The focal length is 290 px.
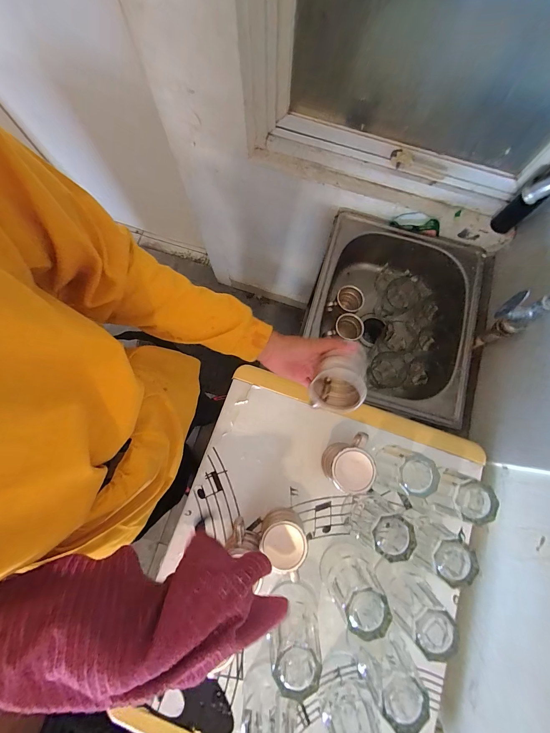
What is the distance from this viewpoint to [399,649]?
1.403 feet

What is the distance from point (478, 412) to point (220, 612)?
23.80 inches

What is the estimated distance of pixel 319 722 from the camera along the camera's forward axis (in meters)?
0.474

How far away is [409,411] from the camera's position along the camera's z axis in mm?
666

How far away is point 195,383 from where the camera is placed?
54.1 centimetres

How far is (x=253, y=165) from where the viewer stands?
2.526 feet

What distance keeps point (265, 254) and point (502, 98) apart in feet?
2.467

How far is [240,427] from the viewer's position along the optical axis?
0.576 m

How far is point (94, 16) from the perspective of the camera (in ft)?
1.916

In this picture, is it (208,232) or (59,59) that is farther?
(208,232)

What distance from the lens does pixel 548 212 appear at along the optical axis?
638 mm

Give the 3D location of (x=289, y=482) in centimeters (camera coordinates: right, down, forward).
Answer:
(2.7, 22.0, 55.4)

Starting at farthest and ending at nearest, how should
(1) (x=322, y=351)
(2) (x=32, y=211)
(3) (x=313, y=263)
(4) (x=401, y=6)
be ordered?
(3) (x=313, y=263)
(4) (x=401, y=6)
(1) (x=322, y=351)
(2) (x=32, y=211)

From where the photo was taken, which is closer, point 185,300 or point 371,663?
point 185,300

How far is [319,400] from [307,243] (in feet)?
2.424

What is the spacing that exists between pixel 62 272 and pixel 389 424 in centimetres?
55.3

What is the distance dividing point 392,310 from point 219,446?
1.921ft

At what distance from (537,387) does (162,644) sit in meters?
0.679

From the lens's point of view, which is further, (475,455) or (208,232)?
(208,232)

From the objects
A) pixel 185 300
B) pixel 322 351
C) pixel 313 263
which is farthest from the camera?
pixel 313 263

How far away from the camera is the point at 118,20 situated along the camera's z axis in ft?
1.865

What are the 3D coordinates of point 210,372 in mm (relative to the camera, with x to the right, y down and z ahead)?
(-299, 26, 1350)

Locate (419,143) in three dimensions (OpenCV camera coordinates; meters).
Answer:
(0.322, -0.500, 0.654)
